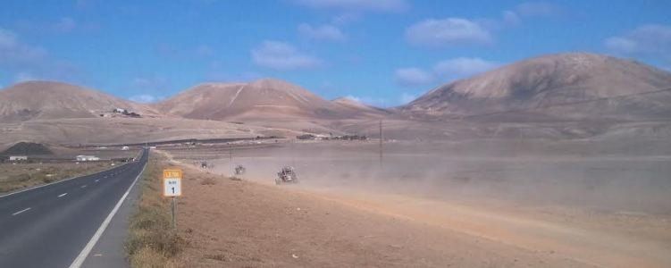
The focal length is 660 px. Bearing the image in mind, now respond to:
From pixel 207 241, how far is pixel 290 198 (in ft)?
56.5

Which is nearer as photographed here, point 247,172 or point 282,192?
point 282,192

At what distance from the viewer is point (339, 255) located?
1474cm

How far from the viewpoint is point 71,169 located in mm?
76812

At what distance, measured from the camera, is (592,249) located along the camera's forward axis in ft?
68.5

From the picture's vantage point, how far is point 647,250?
2108cm

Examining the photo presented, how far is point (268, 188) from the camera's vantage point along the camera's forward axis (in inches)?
1679

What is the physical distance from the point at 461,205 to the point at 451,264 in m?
21.1

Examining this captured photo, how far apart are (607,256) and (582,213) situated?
12146 mm

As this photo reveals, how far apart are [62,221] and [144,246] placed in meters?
8.70

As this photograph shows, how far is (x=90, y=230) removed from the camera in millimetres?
17453

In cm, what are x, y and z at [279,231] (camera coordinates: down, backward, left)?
(272, -1847, 156)

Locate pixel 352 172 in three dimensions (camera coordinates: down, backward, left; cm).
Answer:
(404, -6906, -176)

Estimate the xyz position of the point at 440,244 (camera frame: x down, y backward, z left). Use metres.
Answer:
(2.98, -17.95, -2.82)

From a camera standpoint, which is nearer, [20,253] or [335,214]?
[20,253]

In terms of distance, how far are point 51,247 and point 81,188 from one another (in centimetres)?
2664

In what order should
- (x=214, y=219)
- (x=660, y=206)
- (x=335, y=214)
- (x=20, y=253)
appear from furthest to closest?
(x=660, y=206), (x=335, y=214), (x=214, y=219), (x=20, y=253)

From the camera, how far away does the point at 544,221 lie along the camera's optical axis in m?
28.0

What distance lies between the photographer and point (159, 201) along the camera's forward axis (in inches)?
966

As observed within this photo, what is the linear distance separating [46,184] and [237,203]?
82.3 feet

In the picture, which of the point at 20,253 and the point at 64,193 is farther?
the point at 64,193

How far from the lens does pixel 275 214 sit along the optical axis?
23297 millimetres

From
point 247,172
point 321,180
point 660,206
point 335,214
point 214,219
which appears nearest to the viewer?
point 214,219
